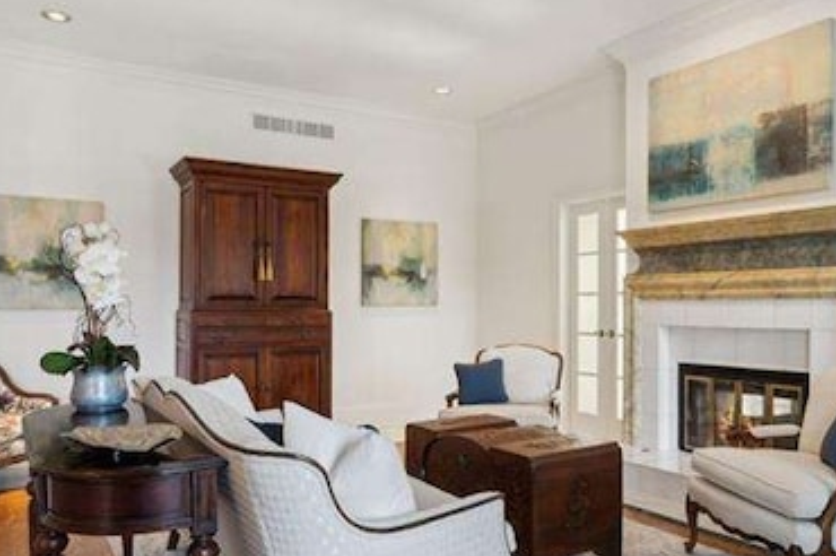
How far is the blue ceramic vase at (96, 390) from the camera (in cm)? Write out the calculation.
Endpoints: (70, 390), (129, 390)
Actual size ≈ 21.5 cm
Size in the image = 129 - 70 = 59 px
Focal length ≈ 690 px
Distance = focal length * actual size / size in the image = 690 * 21.5 / 59 = 251.4 cm
